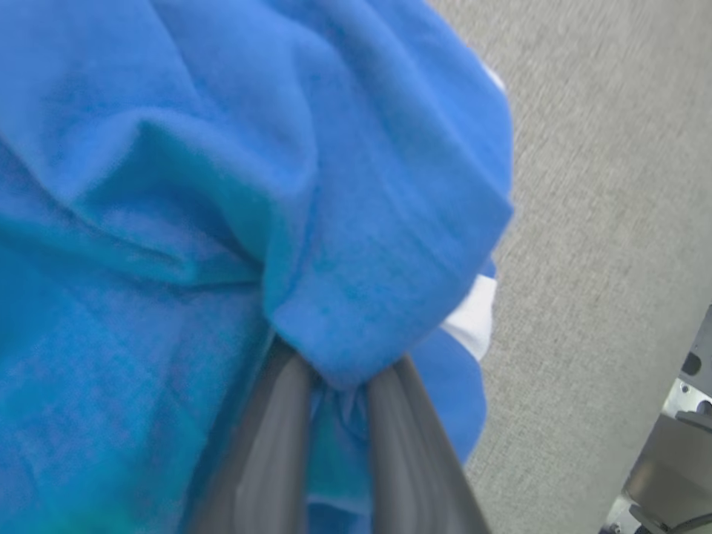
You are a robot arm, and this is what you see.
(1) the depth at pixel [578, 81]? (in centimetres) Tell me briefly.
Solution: Seen from the camera, pixel [578, 81] lies at a depth of 14.8 cm.
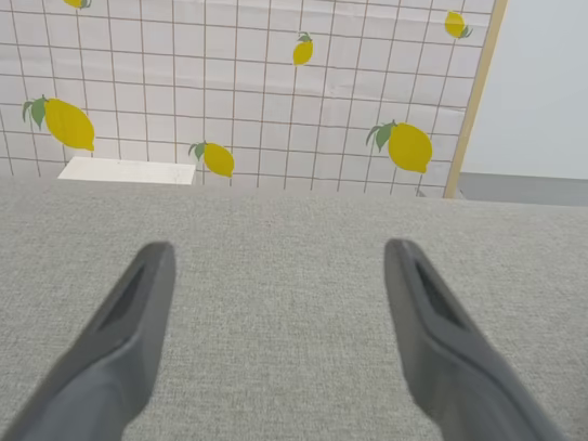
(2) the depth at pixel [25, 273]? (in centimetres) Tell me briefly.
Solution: Seen from the camera, pixel [25, 273] lies at a depth of 28.4 cm.
